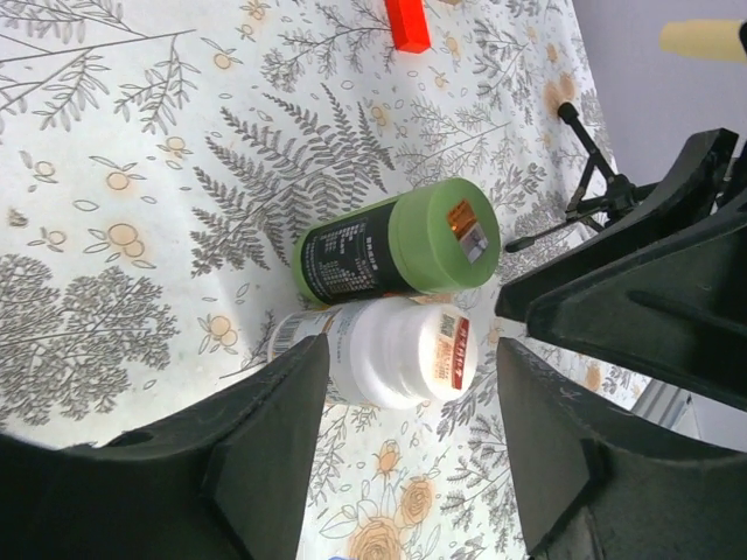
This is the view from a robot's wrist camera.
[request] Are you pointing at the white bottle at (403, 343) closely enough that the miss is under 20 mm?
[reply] no
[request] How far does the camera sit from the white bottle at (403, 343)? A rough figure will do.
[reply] It's roughly 196 mm from the lens.
